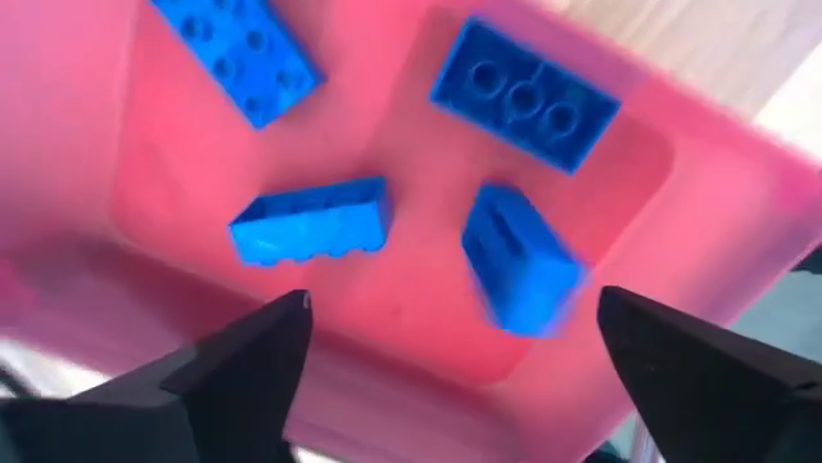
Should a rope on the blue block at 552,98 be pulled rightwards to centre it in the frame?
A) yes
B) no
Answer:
B
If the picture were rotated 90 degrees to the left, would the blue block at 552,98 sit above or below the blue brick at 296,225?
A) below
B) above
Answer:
B
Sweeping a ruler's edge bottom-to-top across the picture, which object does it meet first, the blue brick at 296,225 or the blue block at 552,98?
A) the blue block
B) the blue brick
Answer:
B
